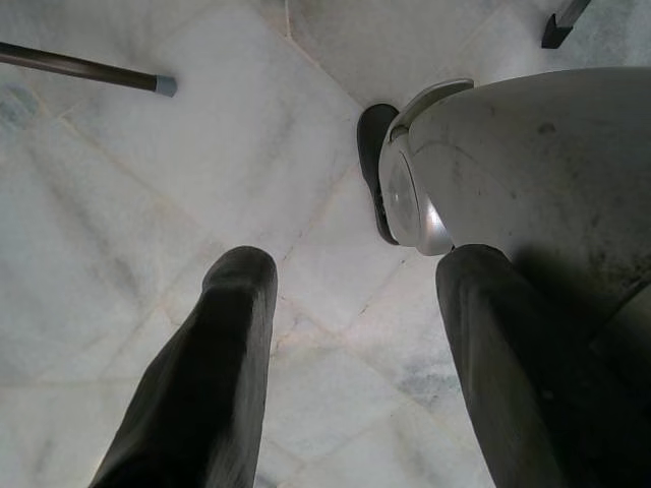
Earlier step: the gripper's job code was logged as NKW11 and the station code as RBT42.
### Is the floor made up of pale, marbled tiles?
Yes, the floor has pale, marbled tiles.

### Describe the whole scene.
The camera looks down at a pale marbled tile floor, with two dark gripper fingers reaching in from the bottom. A large grey, scuffed, rounded object fills much of the right side, with a flat black piece sticking out beside it. Parts of thin legs or poles show near the top left and top right.

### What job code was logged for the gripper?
The job code logged for the gripper was NKW11.

### camera to the floor seen at column 154, row 203 longer than camera to the spot at pixel column 299, row 462? (yes/no)
no

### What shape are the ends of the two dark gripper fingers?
The ends of the two dark fingers are rounded.

